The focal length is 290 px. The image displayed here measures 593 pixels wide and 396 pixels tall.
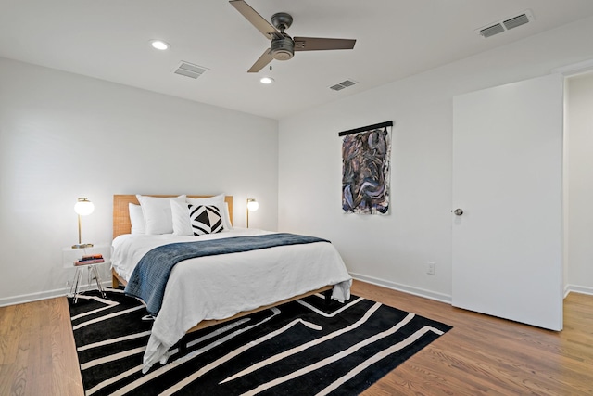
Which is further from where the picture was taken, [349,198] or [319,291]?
[349,198]

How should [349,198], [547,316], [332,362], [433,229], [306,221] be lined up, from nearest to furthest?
1. [332,362]
2. [547,316]
3. [433,229]
4. [349,198]
5. [306,221]

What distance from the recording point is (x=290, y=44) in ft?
7.06

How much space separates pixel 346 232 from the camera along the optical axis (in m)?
4.16

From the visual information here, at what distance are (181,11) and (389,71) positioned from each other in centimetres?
223

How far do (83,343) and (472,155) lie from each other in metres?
3.72

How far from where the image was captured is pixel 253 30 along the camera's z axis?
2.49 meters

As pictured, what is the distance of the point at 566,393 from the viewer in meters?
1.67

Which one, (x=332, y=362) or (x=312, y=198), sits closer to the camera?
(x=332, y=362)

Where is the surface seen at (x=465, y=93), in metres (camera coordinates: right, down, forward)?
(1.73, -1.07, 3.01)

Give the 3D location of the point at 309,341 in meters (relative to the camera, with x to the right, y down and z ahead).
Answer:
(0.10, 1.11, 2.26)

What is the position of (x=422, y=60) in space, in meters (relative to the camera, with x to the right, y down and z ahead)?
(1.32, -1.43, 3.07)

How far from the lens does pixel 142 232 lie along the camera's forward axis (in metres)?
3.59

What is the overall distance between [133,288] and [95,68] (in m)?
2.48

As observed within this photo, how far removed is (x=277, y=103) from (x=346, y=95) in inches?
41.1

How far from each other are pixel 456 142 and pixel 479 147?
23 cm

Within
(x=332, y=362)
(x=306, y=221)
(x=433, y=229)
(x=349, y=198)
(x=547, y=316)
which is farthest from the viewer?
(x=306, y=221)

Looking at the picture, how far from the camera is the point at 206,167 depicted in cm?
449

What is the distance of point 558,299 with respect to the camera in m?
2.43

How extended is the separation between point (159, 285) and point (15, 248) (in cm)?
230

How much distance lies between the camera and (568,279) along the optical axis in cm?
354

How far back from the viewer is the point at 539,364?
1.96 meters
